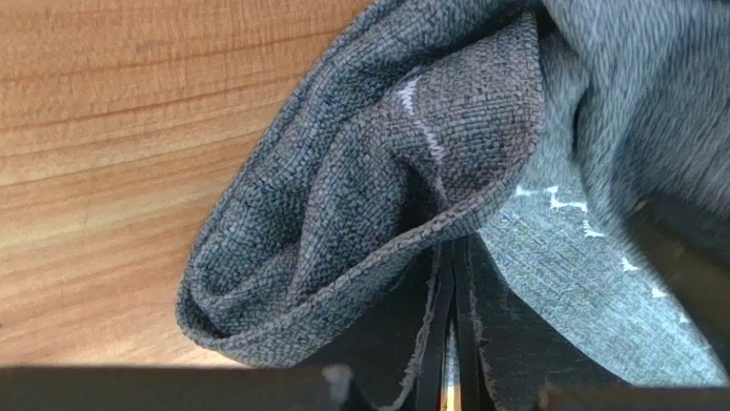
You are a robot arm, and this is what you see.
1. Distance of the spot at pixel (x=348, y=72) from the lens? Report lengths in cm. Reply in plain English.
The distance between the lens and the spot at pixel (x=348, y=72) is 12 centimetres.
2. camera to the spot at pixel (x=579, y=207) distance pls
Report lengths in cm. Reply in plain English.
From the lens, the spot at pixel (x=579, y=207) is about 13 centimetres away.
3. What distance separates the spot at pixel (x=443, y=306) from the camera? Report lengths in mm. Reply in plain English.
The range from the camera to the spot at pixel (x=443, y=306) is 102 millimetres.
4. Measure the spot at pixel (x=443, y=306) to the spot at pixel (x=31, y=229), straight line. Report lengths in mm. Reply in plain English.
Straight-line distance, the spot at pixel (x=443, y=306) to the spot at pixel (x=31, y=229): 64 millimetres.
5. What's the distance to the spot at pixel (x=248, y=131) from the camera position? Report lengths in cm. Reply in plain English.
Along the camera's viewing axis, the spot at pixel (x=248, y=131) is 12 centimetres out.
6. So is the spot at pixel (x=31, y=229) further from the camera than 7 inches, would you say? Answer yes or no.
No
